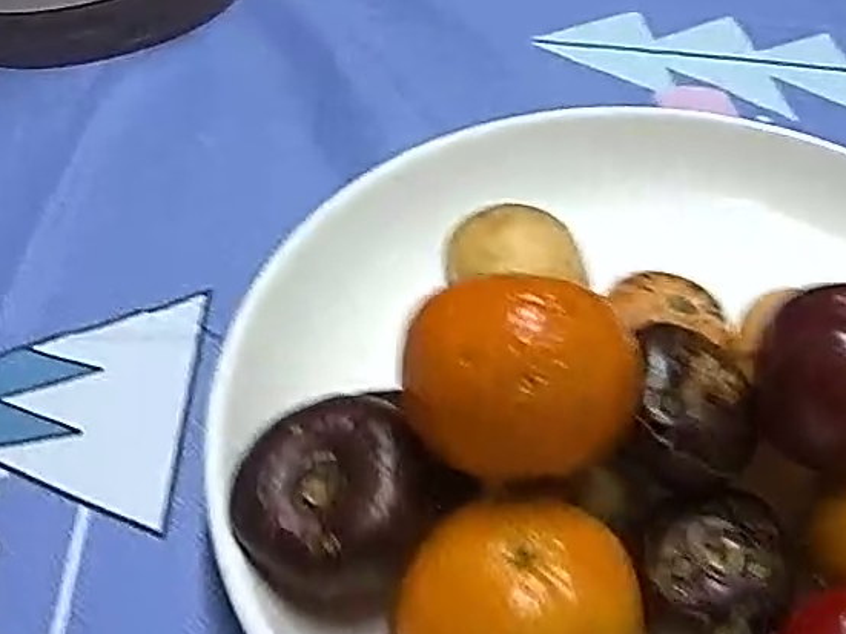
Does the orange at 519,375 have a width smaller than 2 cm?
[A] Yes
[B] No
[B]
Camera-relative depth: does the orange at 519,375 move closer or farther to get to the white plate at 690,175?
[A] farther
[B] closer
[A]
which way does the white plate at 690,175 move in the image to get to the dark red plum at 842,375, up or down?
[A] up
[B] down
[B]
